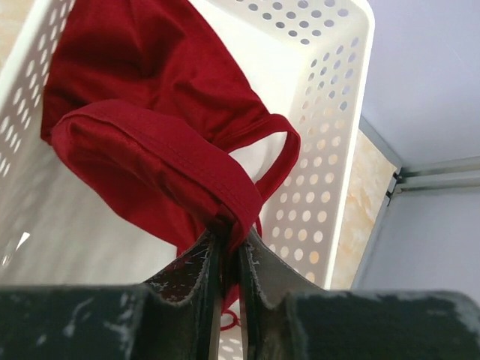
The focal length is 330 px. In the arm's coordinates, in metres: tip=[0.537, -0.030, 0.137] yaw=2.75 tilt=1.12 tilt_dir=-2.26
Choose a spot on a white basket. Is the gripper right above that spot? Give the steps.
White basket: at (23, 229)
Spot straight below the gripper: (157, 230)
Gap right in the picture: about -0.084 m
Gap up in the picture: about 0.000 m
Picture right, in the arm's axes = (cos(yaw), sin(yaw)) = (cos(2.75), sin(2.75)) = (-0.924, 0.382)
Picture up, in the arm's axes = (-sin(yaw), cos(yaw)) = (-0.382, -0.924)
Move = gap right * picture right + gap up * picture up = -0.084 * (-0.924, 0.382) + 0.000 * (-0.382, -0.924) = (0.078, -0.032) m
New position = tip + move = (0.537, -0.030) + (0.078, -0.032) = (0.615, -0.062) m
Length of the move = sqrt(0.078^2 + (-0.032)^2) = 0.084 m
Lined up (within 0.02 m)? 0.084 >= 0.02, so no
